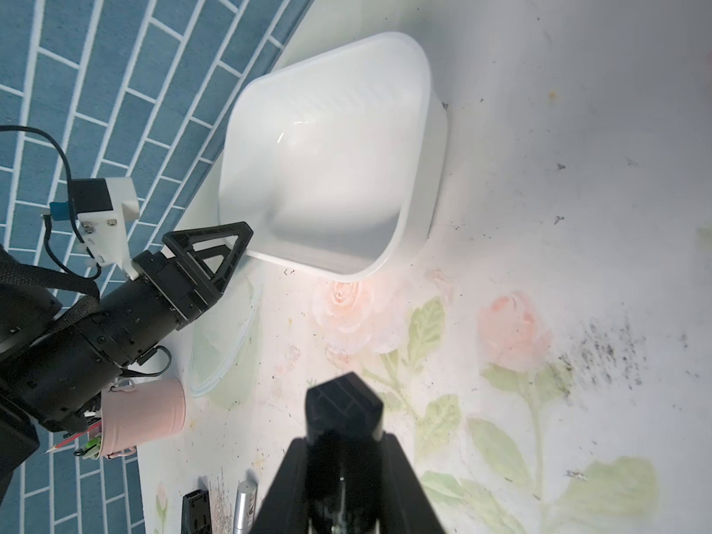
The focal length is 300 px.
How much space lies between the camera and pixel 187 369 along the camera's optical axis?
50.3cm

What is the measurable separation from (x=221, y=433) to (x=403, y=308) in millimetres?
351

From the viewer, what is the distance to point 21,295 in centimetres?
18.2

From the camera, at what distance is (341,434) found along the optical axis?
0.07 m

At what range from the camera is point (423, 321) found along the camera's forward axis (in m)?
0.26

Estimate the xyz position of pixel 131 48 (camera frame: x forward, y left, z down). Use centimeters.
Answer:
(35.8, 27.6, -25.0)

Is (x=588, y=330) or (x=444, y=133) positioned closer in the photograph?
(x=588, y=330)

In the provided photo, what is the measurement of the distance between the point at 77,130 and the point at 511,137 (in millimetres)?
552

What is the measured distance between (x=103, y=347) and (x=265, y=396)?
20.1 cm

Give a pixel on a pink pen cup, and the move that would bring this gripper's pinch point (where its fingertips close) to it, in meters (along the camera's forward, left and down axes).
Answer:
(146, 416), offset (0.358, 0.332, 0.171)

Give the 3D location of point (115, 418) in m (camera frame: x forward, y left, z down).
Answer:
(0.419, 0.362, 0.212)

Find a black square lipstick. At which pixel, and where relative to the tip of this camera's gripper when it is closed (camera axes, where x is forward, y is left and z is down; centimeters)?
(345, 406), offset (-1.9, -0.3, -2.1)

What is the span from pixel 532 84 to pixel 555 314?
15.1cm

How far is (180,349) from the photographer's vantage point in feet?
1.72

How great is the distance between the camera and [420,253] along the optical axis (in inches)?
10.35

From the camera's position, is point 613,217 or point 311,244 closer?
point 613,217

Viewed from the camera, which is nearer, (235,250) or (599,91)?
(599,91)

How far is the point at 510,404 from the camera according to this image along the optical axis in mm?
214

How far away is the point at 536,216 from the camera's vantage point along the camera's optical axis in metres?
0.22
